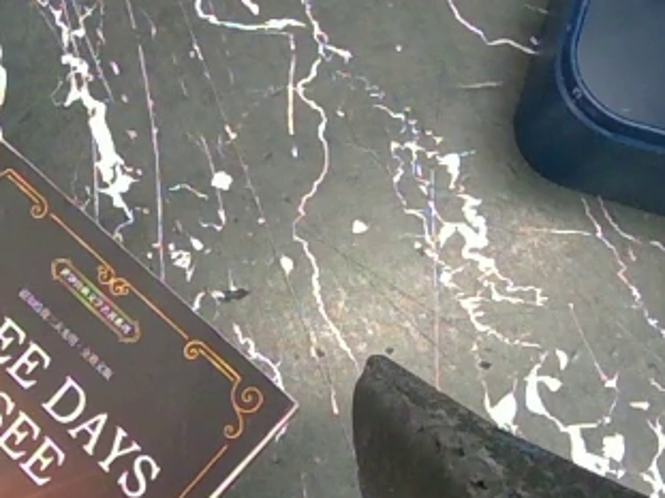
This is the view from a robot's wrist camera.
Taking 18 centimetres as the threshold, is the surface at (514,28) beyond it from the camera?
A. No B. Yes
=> B.
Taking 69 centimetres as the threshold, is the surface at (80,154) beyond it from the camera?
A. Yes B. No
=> B.
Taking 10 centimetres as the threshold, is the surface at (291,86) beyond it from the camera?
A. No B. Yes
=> B.
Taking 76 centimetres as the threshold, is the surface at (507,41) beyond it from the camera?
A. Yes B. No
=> B.
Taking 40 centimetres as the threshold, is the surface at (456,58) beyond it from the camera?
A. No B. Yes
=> A.
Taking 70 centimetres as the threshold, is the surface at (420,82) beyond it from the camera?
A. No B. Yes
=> A.
